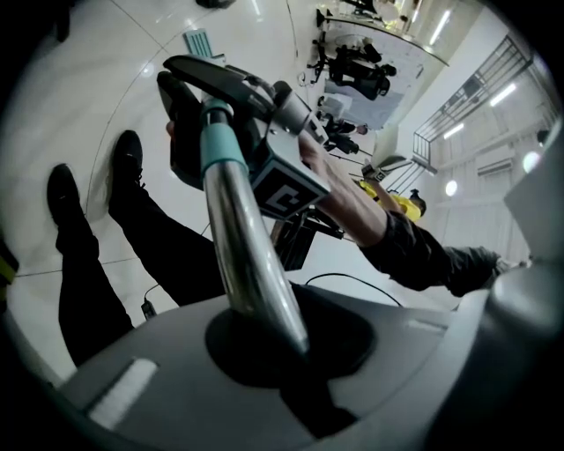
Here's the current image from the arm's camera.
Give the depth of the point at [262, 310] relative to the camera. Report lengths in cm.
Roughly 6.2 cm.
Taking depth into account, what's the distance between the point at [229, 219] and the point at [262, 310], in cm?
Roughly 5.2 cm.
Please report the distance between the lens and the point at [229, 219]. Report lengths in cm.
Roughly 7.2 cm.
